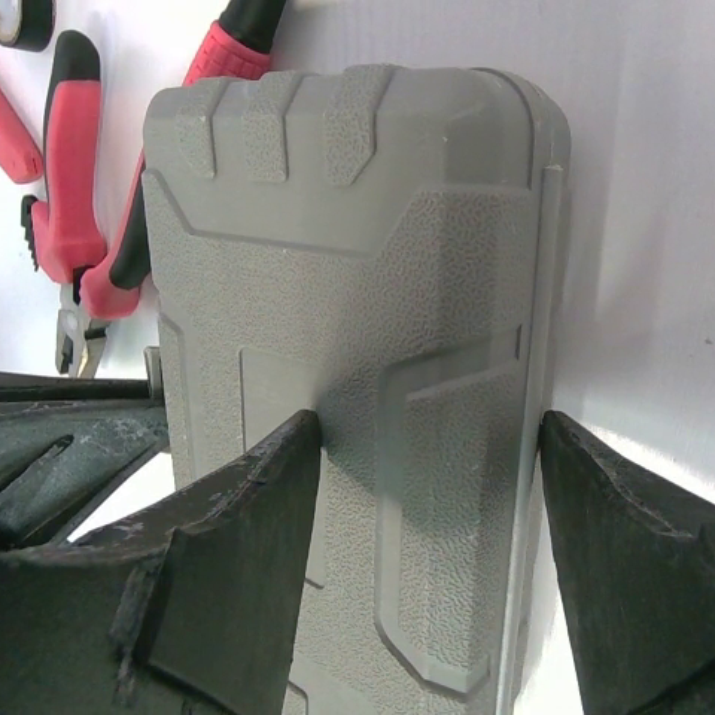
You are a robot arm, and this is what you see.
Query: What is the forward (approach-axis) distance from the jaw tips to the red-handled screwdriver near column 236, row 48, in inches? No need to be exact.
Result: Looks like 4 in.
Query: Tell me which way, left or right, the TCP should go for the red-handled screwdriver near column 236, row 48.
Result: I'm going with left.
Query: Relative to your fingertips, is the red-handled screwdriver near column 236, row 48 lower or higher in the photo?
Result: In the photo, the red-handled screwdriver near column 236, row 48 appears higher than the fingertips.
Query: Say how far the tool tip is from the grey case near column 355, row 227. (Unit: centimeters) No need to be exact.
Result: My estimate: 6 cm.
